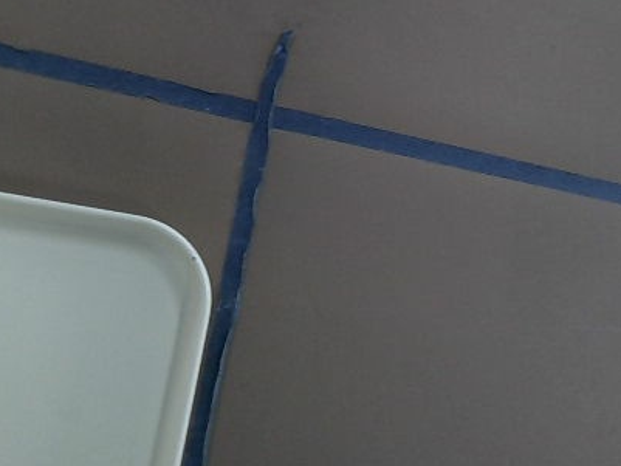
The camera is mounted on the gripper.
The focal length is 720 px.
<question>Need depth of point (x=519, y=339) from the camera.
a) 3.6 cm b) 33.8 cm c) 7.6 cm d) 16.0 cm</question>
<answer>b</answer>
<question>How far back from the lens is point (x=6, y=355)?
a) 265.2 cm b) 28.8 cm c) 126.5 cm d) 60.4 cm</question>
<answer>b</answer>
<question>Distance of point (x=445, y=37) from the lens?
a) 33.7 cm b) 21.5 cm</question>
<answer>a</answer>
